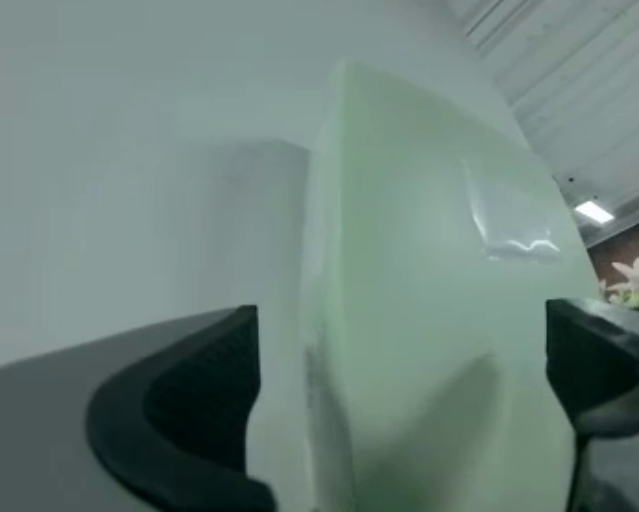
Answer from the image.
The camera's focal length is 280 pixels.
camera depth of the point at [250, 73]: 24.5 centimetres
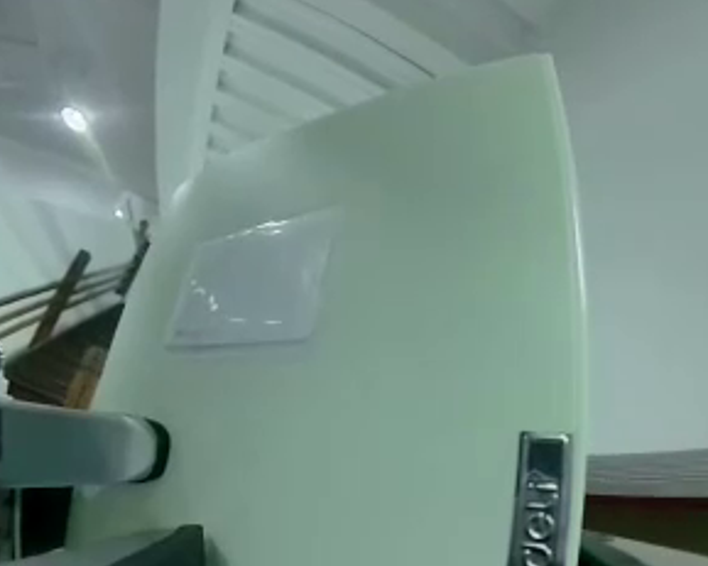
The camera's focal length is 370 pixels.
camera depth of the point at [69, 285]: 357.8 centimetres
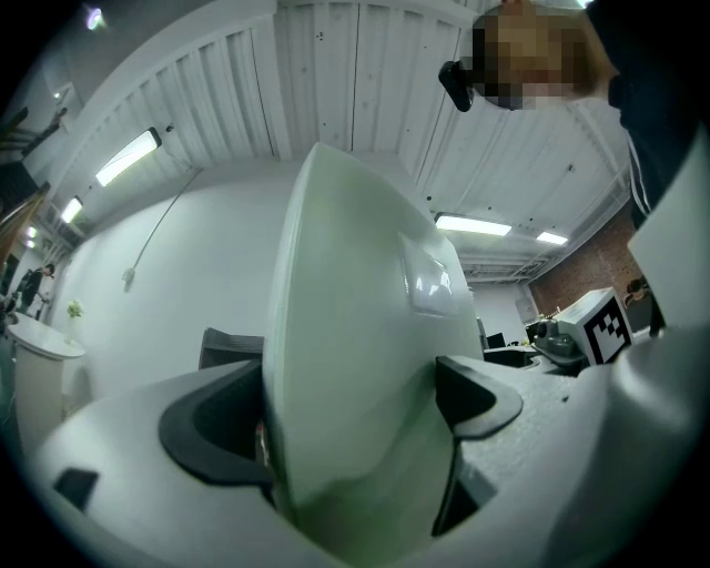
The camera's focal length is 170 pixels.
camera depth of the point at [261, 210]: 86.6 centimetres
